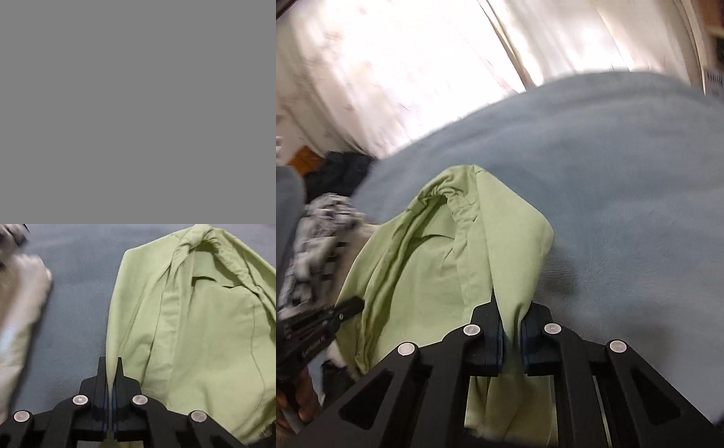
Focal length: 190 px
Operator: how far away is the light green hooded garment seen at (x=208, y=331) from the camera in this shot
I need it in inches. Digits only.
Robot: 8.1
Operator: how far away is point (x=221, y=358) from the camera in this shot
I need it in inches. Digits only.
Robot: 7.9
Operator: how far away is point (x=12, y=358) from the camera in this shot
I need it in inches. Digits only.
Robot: 6.0
